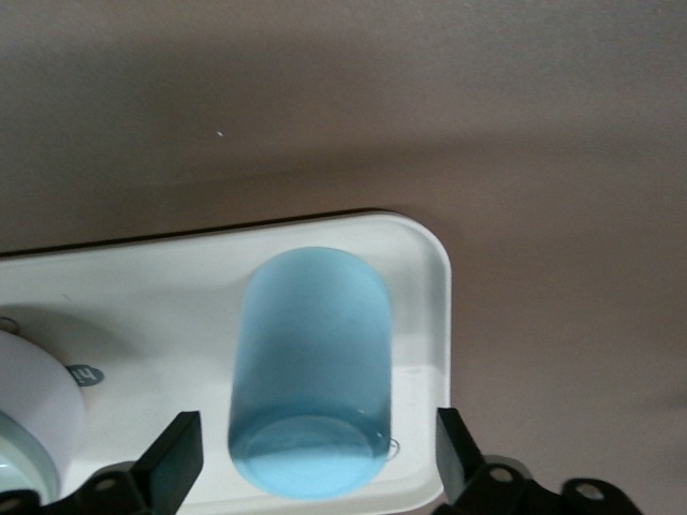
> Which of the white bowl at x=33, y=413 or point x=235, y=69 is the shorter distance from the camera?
It's point x=235, y=69.
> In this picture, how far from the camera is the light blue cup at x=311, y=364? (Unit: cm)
13.8 cm or so.
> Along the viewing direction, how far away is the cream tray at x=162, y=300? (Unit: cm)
Close to 20.5 cm.
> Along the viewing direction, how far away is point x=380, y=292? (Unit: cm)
19.4 cm.
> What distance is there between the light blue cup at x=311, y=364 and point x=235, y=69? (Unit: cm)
Best guess: 11.4 cm.
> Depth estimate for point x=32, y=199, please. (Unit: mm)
Its depth is about 179 mm.
